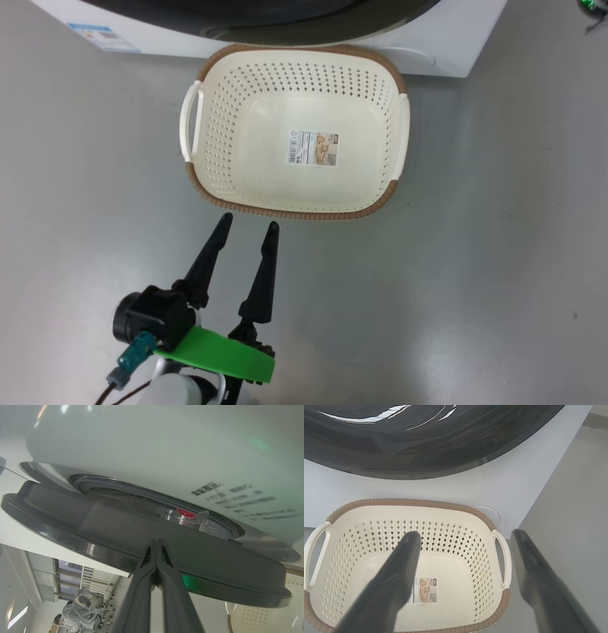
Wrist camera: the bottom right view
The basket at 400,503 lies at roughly 41.4 centimeters from the camera.
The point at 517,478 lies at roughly 38.8 centimeters from the camera.
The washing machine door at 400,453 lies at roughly 29.0 centimeters from the camera.
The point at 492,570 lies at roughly 39.4 centimeters from the camera.
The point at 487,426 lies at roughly 26.1 centimeters from the camera.
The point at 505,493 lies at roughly 41.9 centimeters from the camera.
